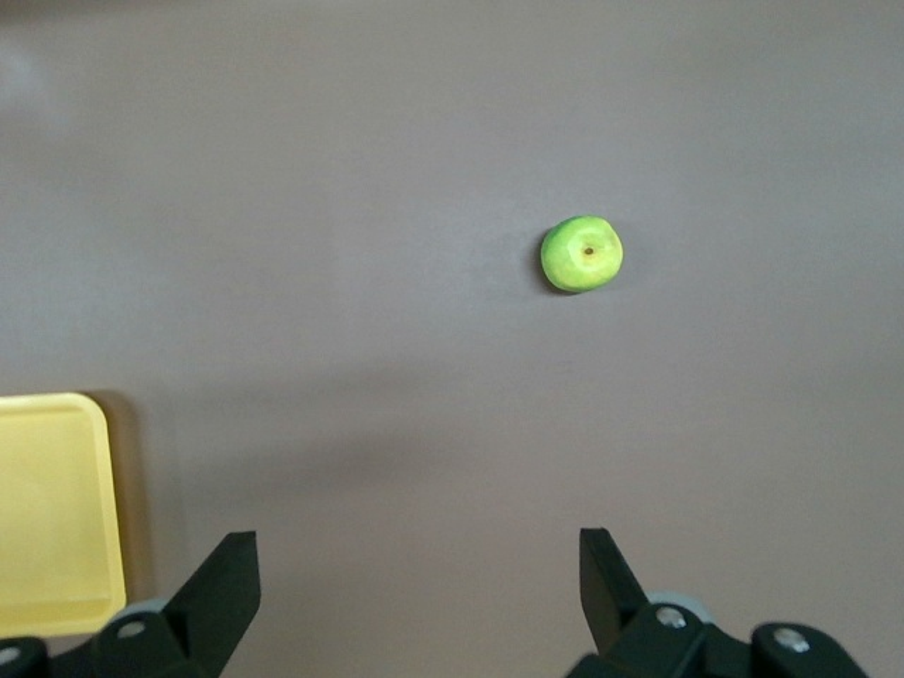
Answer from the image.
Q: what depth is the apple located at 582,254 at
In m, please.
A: 0.551
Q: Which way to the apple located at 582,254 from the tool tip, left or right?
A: right
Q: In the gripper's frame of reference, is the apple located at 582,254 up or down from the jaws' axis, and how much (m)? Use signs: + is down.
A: -0.101
